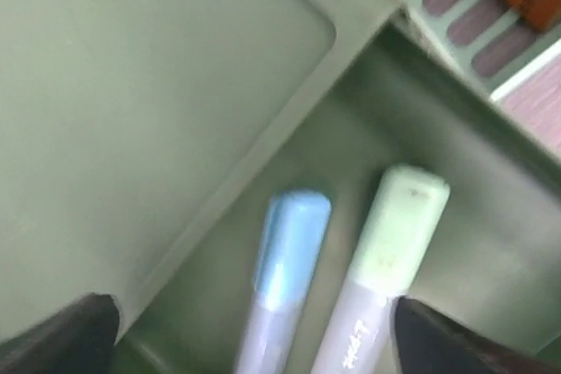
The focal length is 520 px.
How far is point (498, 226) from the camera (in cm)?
18.6
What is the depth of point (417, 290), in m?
0.202
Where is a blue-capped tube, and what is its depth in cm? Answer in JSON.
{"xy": [298, 213], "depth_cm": 18.9}
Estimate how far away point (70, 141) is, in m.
0.161
